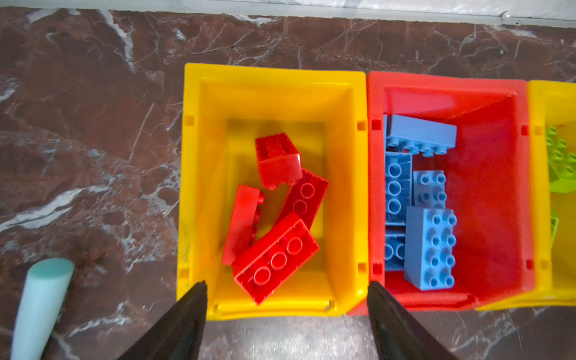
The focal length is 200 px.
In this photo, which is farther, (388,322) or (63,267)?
(63,267)

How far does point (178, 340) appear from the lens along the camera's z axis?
7.1cm

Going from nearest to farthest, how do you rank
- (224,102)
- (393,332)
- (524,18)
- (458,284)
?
(393,332) → (224,102) → (458,284) → (524,18)

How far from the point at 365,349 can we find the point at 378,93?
0.233 meters

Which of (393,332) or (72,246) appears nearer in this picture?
(393,332)

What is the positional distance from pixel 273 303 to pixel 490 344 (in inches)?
9.98

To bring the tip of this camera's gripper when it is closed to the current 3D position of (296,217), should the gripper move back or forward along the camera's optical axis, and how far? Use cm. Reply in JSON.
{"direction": "forward", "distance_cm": 6.5}

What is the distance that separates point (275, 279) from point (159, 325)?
0.099 meters

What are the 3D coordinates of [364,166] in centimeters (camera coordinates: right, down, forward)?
(5.2, -0.8, 13.5)

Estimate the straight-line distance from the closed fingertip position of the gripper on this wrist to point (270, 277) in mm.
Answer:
66

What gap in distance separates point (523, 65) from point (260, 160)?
325 mm

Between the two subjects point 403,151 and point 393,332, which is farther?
point 403,151

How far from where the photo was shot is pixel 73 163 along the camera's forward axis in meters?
0.194

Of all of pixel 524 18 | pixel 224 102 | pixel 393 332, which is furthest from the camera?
pixel 524 18

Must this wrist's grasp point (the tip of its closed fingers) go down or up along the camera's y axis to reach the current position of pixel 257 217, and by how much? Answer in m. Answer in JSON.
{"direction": "up", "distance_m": 0.019}

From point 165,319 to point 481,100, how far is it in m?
0.235

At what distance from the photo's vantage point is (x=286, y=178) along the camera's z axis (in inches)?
5.74

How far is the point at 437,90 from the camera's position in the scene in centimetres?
14.3

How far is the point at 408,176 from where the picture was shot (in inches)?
7.61

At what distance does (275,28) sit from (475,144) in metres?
0.215

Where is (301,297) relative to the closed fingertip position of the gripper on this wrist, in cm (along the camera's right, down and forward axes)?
(1.2, 3.9, 6.8)

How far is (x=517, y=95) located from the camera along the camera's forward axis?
14.5 cm

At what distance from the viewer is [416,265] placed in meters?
0.173

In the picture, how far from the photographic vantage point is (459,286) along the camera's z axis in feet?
0.595

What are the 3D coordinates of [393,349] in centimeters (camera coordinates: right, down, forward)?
(4.0, 6.0, 7.6)

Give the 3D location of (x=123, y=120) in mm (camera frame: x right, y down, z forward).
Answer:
(-161, -53, 198)

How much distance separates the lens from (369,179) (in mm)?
136
